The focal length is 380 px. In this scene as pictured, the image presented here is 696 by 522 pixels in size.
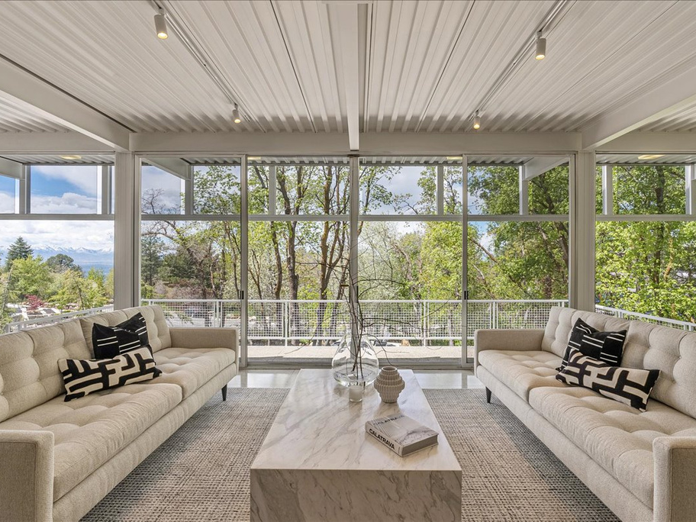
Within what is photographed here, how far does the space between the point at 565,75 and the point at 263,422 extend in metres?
3.67

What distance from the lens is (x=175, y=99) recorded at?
3593 millimetres

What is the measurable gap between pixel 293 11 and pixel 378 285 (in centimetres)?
310

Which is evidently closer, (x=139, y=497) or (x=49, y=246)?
(x=139, y=497)

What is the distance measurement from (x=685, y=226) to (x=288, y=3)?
4.96m

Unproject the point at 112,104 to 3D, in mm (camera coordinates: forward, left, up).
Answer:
(3715, 2281, 1519)

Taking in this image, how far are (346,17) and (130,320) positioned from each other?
260 centimetres

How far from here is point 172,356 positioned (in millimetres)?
3193

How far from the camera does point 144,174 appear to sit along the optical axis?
4623mm

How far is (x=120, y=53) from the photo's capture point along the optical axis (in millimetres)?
2740

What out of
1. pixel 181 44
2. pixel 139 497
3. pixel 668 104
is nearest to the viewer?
pixel 139 497

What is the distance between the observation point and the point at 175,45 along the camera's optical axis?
2.64 m

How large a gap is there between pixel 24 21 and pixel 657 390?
4434mm

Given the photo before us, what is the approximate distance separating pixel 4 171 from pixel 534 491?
615 cm

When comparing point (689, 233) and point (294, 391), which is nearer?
point (294, 391)

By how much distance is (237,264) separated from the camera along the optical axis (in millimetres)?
4608

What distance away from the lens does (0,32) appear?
2504 millimetres

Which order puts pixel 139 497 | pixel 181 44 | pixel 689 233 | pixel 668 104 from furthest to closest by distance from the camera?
pixel 689 233, pixel 668 104, pixel 181 44, pixel 139 497

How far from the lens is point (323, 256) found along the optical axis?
465 centimetres

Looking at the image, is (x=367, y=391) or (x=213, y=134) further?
(x=213, y=134)

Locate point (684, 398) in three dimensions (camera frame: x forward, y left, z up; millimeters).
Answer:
(2056, -1831, -751)

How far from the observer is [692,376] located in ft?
6.69

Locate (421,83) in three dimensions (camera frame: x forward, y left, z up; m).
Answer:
(3.23, -0.63, 1.51)
